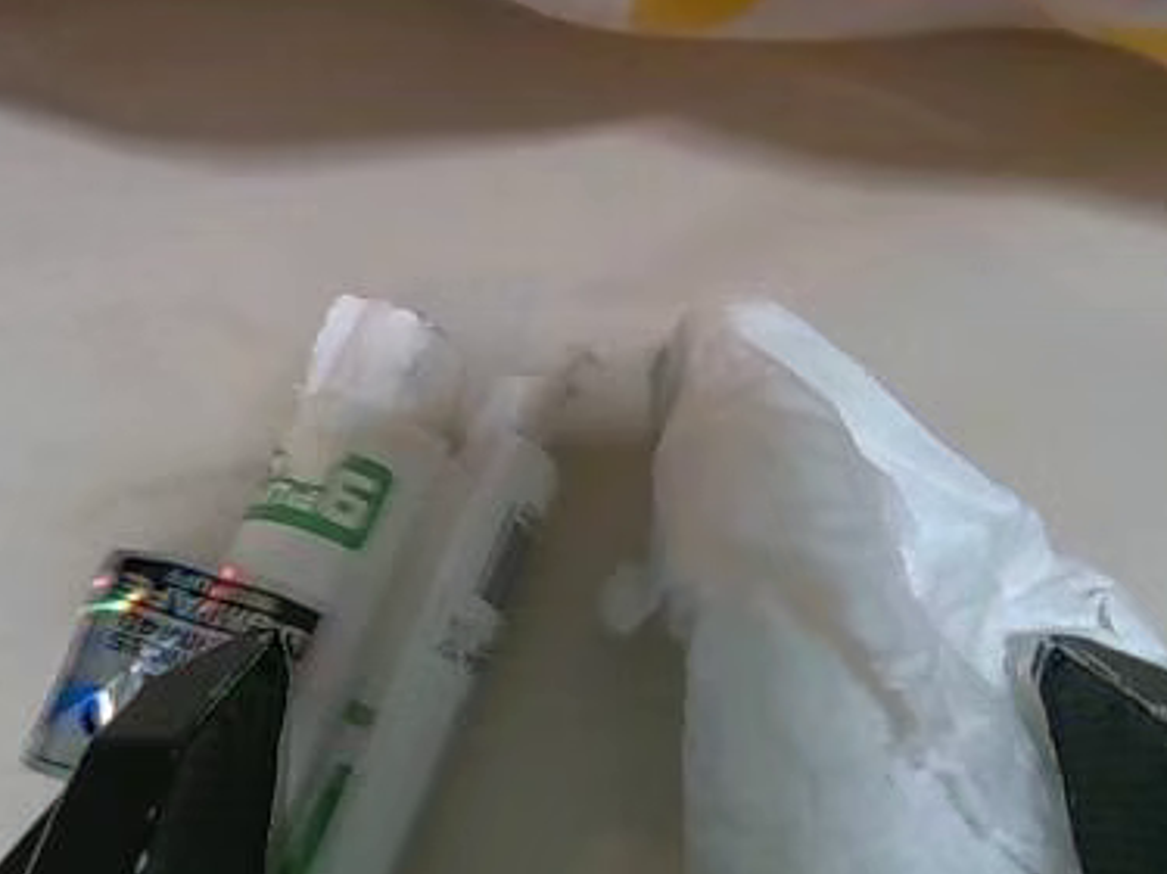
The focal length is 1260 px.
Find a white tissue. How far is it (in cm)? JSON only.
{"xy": [848, 573], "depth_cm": 10.1}
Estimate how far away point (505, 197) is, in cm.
16.0
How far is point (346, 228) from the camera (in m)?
0.160
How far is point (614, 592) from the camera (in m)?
0.137
